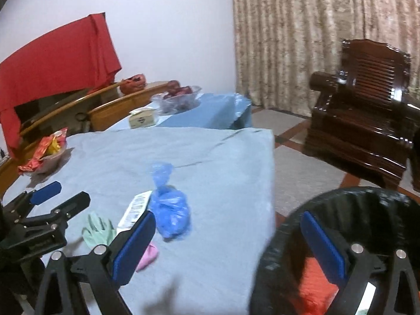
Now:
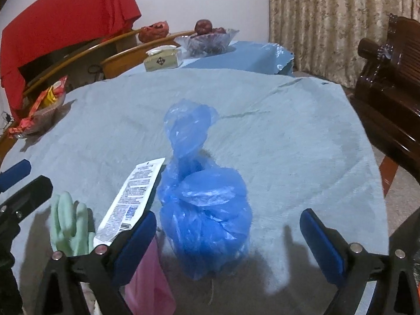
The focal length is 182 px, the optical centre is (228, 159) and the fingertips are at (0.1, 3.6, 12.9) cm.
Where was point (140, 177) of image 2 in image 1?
[139, 201]
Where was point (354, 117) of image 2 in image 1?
[265, 155]
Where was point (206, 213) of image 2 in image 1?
[169, 207]
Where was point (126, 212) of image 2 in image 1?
[133, 217]
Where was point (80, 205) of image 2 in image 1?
[103, 216]
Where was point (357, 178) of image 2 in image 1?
[252, 192]
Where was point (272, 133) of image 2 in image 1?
[211, 173]
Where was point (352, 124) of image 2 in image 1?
[261, 160]
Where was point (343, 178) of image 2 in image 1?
[245, 193]
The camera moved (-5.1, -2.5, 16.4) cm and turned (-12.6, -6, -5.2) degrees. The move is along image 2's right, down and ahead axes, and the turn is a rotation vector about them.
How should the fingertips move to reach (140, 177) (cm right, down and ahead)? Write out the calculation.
In image 1: (139, 201)
Lens distortion: too large to triangulate
Depth by eye ≈ 17.4 cm
Right of the camera ≈ -9.1 cm
Down from the camera ≈ 2.0 cm
From the fingertips = (right, down, depth) - fingertips = (-9.1, 2.0, 17.4) - (0.1, 3.6, 12.9) = (-9.2, -1.6, 4.5) cm
Between the fingers? no
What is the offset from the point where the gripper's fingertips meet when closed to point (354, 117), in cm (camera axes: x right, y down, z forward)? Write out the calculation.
In image 1: (265, 155)
Lens distortion: too large to triangulate
Depth by eye ≈ 21.5 cm
Right of the camera ≈ 18.6 cm
Down from the camera ≈ -6.2 cm
From the fingertips = (right, down, depth) - fingertips = (18.6, -6.2, 21.5) - (0.1, 3.6, 12.9) = (18.5, -9.8, 8.6) cm
Between the fingers? no
